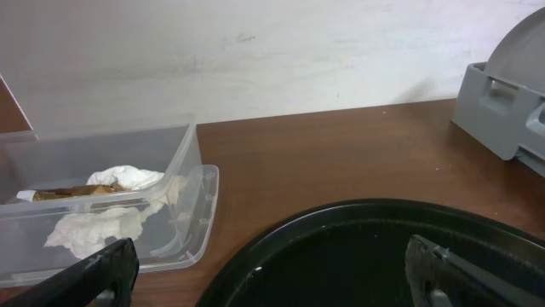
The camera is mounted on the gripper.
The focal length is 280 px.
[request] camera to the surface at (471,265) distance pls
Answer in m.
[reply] 0.073 meters
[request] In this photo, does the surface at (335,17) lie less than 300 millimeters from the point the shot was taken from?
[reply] no
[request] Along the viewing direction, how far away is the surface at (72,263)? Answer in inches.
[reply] 11.9 inches
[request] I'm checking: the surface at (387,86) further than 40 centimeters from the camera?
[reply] yes
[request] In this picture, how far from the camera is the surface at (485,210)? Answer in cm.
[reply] 32.7 centimeters
